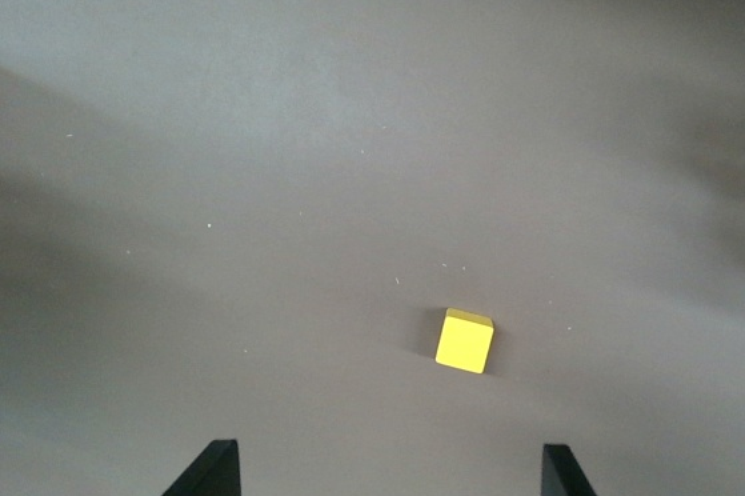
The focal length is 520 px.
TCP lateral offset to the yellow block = 5.2 cm right
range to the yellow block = 52.4 cm
